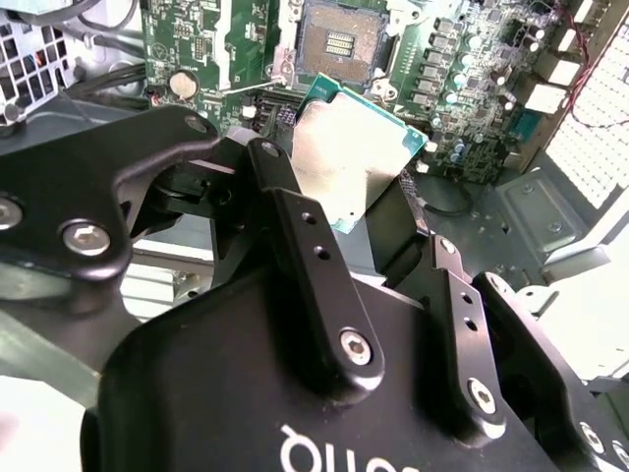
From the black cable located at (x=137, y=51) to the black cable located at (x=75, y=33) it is 44 mm.
